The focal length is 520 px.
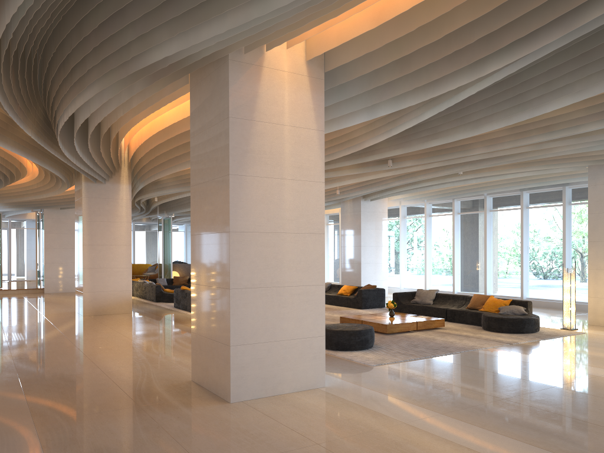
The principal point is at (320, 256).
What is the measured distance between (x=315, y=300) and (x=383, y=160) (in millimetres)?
5988

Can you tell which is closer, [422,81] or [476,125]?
[422,81]

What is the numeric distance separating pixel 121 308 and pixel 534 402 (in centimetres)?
1155

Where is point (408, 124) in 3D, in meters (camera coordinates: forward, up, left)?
(7.81, 1.97, -1.32)

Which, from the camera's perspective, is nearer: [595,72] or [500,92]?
[595,72]

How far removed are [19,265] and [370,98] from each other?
1064 inches

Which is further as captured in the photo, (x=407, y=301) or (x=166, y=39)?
(x=407, y=301)

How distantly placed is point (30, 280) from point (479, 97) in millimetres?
27523

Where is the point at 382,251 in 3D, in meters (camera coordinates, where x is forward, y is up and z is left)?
(19.32, 0.19, -2.30)

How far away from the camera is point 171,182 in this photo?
51.0 feet

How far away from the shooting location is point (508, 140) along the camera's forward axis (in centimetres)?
912

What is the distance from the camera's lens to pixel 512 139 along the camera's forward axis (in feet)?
29.7

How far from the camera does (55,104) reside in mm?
7348

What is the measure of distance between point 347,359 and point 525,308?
5.15 meters

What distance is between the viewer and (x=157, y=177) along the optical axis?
513 inches

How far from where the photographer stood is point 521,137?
8.90 m

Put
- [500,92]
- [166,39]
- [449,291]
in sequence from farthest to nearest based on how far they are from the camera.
[449,291] > [500,92] > [166,39]

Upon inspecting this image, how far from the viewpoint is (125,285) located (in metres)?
14.3

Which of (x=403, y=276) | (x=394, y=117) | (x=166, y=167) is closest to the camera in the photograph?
(x=394, y=117)

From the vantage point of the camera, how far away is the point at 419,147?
946cm

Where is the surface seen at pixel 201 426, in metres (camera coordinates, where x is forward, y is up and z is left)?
(4.97, -1.61, 1.13)

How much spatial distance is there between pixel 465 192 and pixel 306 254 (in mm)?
12104

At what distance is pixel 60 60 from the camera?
6010mm
